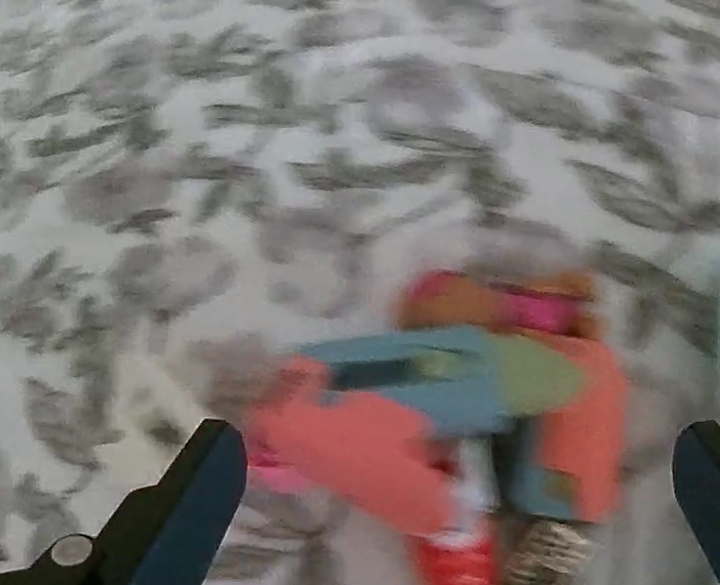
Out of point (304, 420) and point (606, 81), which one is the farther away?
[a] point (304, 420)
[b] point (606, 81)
[b]
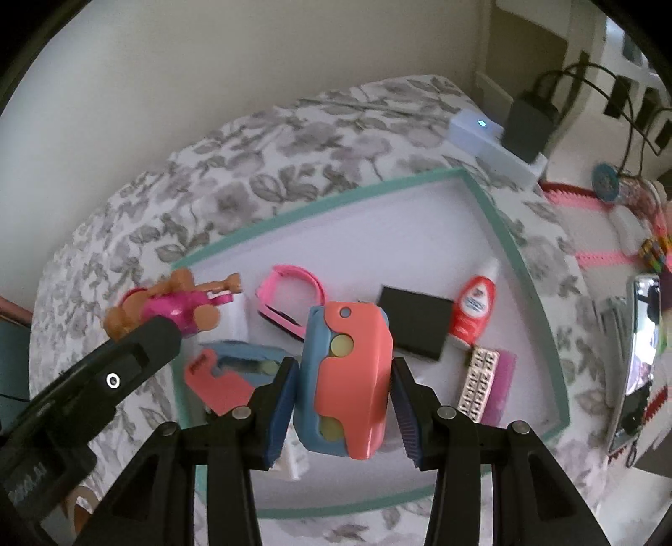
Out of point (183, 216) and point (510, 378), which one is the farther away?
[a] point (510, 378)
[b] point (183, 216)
[b]
